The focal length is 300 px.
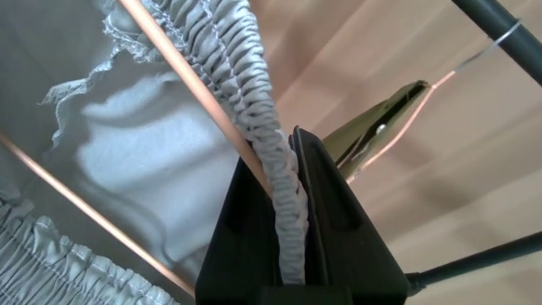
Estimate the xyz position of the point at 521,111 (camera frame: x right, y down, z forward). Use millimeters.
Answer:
(438, -73, 539)

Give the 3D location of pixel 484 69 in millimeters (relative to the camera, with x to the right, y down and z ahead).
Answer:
(354, -138, 508)

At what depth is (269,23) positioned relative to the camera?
63.8cm

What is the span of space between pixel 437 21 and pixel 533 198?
1.545 feet

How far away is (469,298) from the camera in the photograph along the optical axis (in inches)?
34.53

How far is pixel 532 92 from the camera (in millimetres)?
512

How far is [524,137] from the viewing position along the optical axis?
0.575 m

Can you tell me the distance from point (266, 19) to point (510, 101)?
477 millimetres

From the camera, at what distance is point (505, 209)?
0.711 m

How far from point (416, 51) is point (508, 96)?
171mm

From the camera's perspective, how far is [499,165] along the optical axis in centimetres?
63.4

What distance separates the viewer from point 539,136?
1.866ft

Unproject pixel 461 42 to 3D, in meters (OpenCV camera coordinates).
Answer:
(0.311, -0.180, 0.498)

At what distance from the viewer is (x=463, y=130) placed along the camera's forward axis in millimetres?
590

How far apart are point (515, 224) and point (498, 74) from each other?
1.412 feet

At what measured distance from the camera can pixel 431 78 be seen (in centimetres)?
54.9
